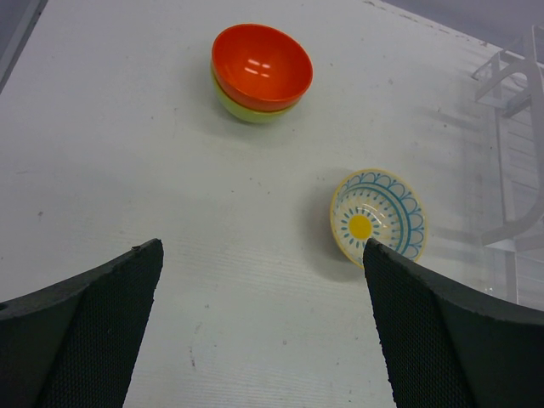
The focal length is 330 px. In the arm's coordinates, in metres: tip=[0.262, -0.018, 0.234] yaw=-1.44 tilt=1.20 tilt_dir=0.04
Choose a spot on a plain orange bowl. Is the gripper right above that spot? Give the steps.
Plain orange bowl: at (261, 67)
Going straight down, the gripper lands at: (214, 298)
Offset right in the image ≈ 0.033 m
Offset up in the image ≈ 0.263 m
Image right, in the arm's axes = (cos(yaw), sin(yaw)) = (cos(-1.44), sin(-1.44)) = (0.130, -0.991)
Image up, in the arm's axes = (-sin(yaw), cos(yaw)) = (0.991, 0.130)
Move = offset right × image right + offset up × image up = 0.033 × (0.130, -0.991) + 0.263 × (0.991, 0.130) = (0.265, 0.001) m
Target = tip + move = (0.262, -0.018) + (0.265, 0.001) = (0.527, -0.017) m
Distance to move = √(0.265² + 0.001²) = 0.265 m
Lined up (within 0.02 m)? 0.265 ≥ 0.02, so no
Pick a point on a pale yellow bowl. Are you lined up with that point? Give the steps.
Pale yellow bowl: at (244, 114)
Going straight down, the gripper lands at: (214, 298)
Offset right in the image ≈ 0.015 m
Offset up in the image ≈ 0.196 m
Image right, in the arm's axes = (cos(yaw), sin(yaw)) = (cos(-1.44), sin(-1.44)) = (0.130, -0.991)
Image up, in the arm's axes = (-sin(yaw), cos(yaw)) = (0.991, 0.130)
Move = offset right × image right + offset up × image up = 0.015 × (0.130, -0.991) + 0.196 × (0.991, 0.130) = (0.196, 0.011) m
Target = tip + move = (0.262, -0.018) + (0.196, 0.011) = (0.458, -0.007) m
Distance to move = √(0.196² + 0.011²) = 0.196 m
Lined up (within 0.02 m)? 0.196 ≥ 0.02, so no
